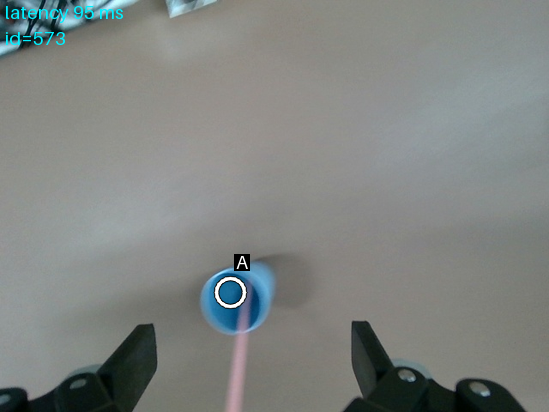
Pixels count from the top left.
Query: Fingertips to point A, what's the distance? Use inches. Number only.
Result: 12.1
